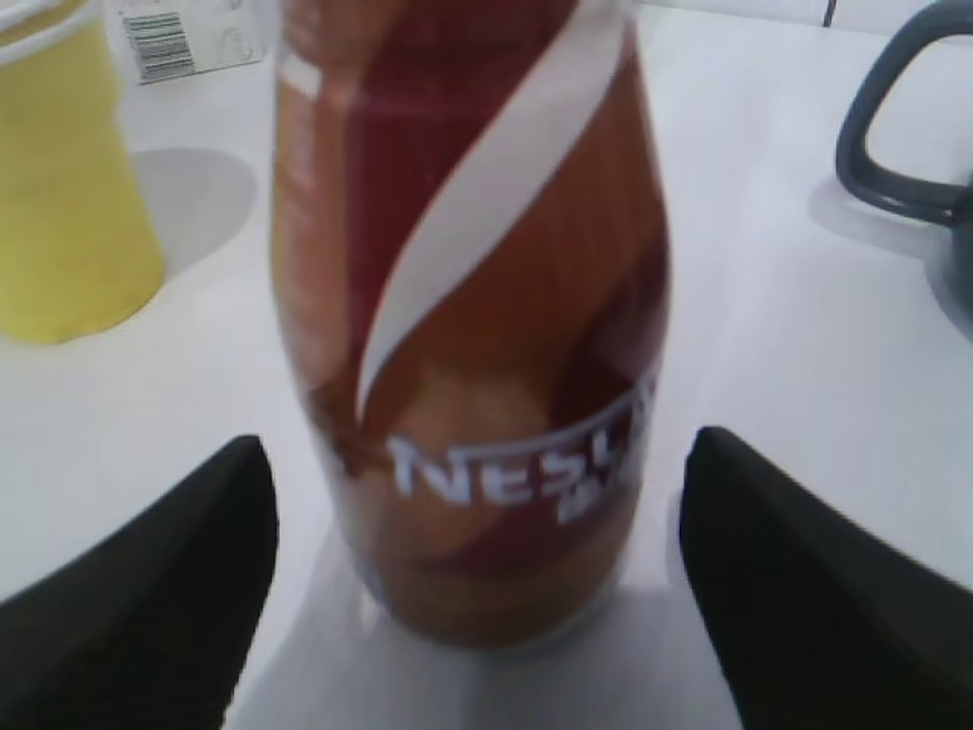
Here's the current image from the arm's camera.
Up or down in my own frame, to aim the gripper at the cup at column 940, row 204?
Up.

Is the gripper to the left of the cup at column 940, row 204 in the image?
Yep.

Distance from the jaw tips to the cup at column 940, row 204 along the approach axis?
8.7 cm.

